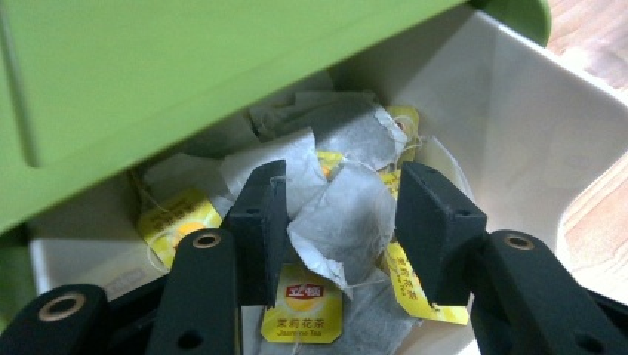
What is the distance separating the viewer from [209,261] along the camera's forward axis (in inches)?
2.47

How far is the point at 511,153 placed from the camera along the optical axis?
0.112 metres

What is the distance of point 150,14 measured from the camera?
98 millimetres

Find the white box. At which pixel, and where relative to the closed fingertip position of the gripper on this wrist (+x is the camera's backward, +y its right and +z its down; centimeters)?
[517,111], offset (1.1, 5.6, -2.9)

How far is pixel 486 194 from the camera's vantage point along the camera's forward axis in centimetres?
13.2

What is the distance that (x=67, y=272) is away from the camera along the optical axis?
73 mm

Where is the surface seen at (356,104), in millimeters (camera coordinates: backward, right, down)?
(-154, 20, -35)

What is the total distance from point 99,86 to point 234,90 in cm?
3.8

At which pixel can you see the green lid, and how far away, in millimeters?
[185,67], 83 millimeters

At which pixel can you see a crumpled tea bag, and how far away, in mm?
(336, 215), 114 mm

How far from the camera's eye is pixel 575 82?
0.084 meters

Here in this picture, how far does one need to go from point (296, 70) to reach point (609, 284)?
0.658 feet

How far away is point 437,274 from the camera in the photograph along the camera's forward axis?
7.6cm

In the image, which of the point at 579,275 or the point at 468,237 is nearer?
the point at 468,237

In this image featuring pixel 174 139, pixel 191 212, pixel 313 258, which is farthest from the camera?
pixel 191 212

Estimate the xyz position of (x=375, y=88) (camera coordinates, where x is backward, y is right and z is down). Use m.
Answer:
(-0.164, 0.031, -0.046)

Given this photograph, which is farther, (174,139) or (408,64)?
(408,64)

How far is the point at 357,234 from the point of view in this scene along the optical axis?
0.116 m

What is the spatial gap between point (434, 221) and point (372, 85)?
0.105m

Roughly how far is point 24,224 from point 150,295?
1.32 inches
